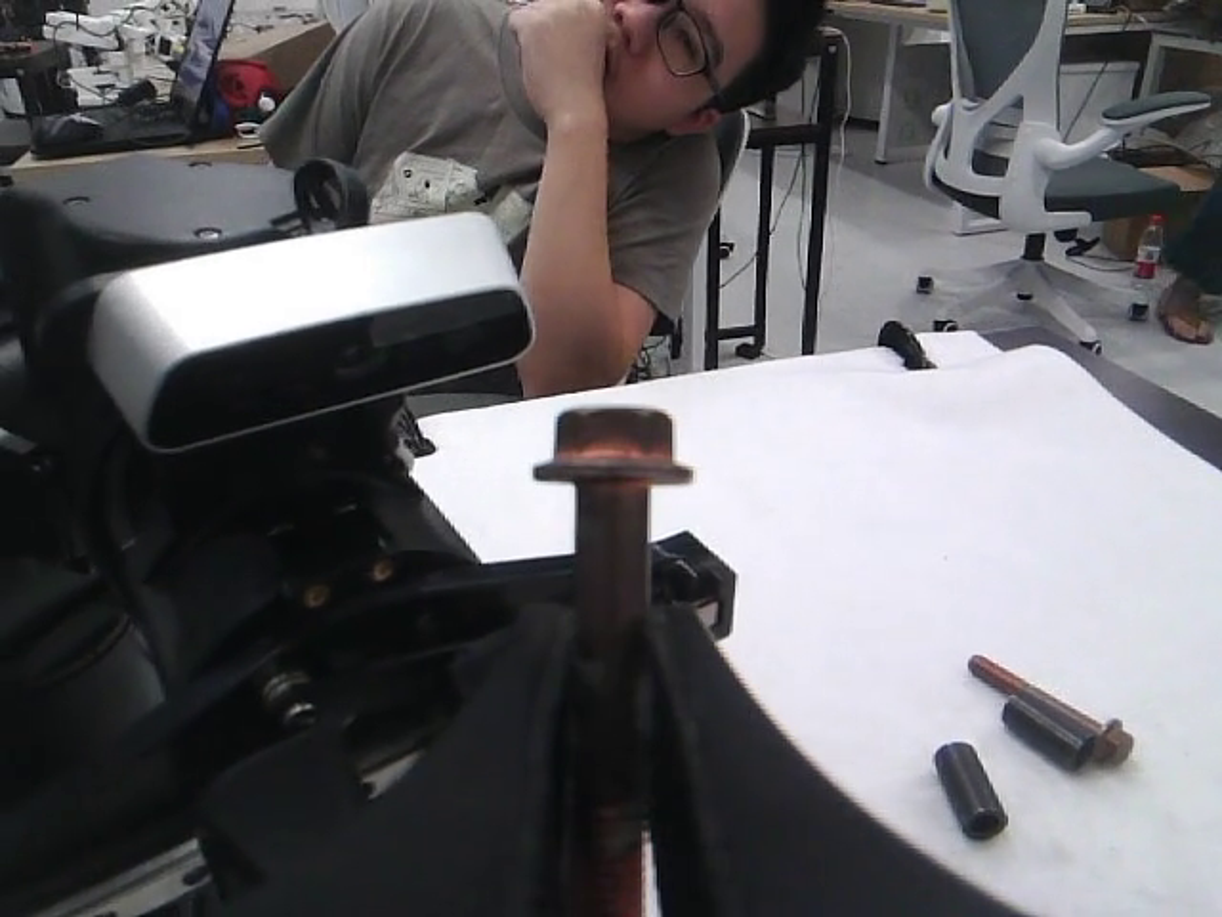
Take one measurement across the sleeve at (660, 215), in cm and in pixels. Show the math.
Real size ≈ 15.1 cm
Opposite edges: (634, 290), (688, 136)
Size in the image = √((688 − 634)² + (290 − 136)²) = 163 px
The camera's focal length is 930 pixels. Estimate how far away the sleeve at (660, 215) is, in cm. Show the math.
Depth = focal length × real size / size in the image = 930 × 15.1 / 163 = 86.2 cm
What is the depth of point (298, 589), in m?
0.163
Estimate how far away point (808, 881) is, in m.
0.064
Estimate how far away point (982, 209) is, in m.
2.561
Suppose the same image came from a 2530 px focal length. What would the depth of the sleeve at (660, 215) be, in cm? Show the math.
Depth = focal length × real size / size in the image = 2530 × 15.1 / 163 = 234.4 cm
